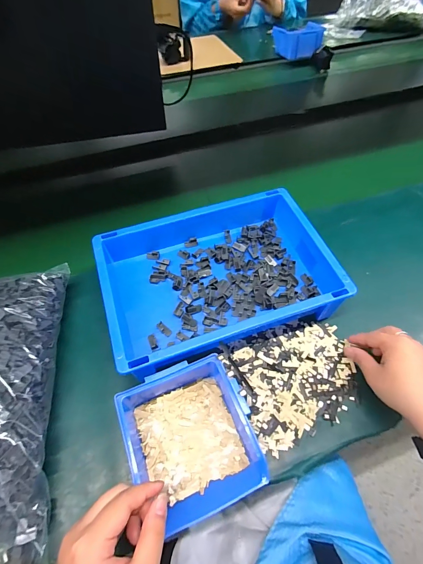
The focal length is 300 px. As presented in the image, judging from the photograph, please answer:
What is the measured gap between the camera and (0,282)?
38.9 centimetres

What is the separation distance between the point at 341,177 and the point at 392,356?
1.439 feet

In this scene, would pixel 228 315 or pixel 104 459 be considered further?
pixel 228 315

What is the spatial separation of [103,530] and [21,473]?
0.14 m

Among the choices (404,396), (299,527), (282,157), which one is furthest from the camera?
(282,157)

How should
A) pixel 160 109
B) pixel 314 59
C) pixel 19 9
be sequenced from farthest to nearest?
pixel 314 59 → pixel 160 109 → pixel 19 9

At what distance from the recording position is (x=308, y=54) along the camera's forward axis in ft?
3.04

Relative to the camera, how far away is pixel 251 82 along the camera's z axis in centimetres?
91.6

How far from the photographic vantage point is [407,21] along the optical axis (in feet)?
3.43

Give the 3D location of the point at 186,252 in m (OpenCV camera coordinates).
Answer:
(-0.040, -0.046, 0.472)

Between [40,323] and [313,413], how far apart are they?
358mm

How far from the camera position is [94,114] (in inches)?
25.46

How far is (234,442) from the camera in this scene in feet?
1.11

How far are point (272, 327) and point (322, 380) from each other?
9.3 cm

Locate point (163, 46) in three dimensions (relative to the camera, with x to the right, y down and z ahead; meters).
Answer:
(-0.146, -0.710, 0.900)

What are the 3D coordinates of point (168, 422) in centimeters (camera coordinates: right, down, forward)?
(-5.0, 16.4, 34.7)

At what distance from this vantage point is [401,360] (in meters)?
0.33

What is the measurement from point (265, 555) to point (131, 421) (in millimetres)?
237

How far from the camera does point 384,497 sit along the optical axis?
925 millimetres

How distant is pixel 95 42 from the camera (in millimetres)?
559

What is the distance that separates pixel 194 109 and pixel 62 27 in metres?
0.43

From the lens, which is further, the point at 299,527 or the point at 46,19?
the point at 46,19

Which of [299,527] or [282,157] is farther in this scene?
[282,157]
